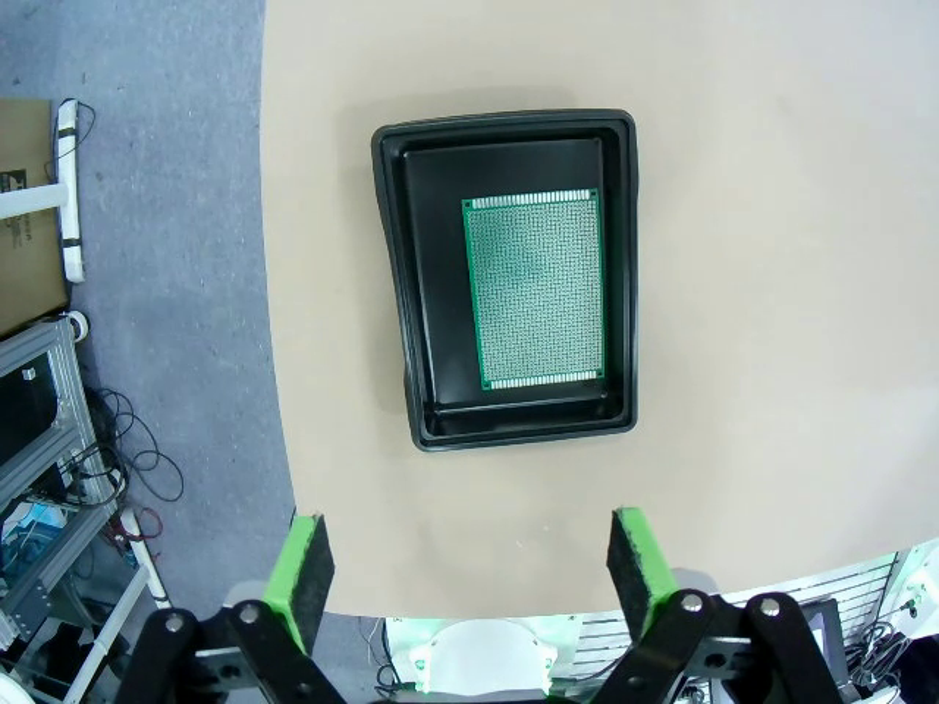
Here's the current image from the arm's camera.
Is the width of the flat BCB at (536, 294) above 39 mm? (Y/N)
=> Y
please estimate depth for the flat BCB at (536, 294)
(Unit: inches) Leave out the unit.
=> 12.4
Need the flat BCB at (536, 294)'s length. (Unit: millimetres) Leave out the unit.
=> 118
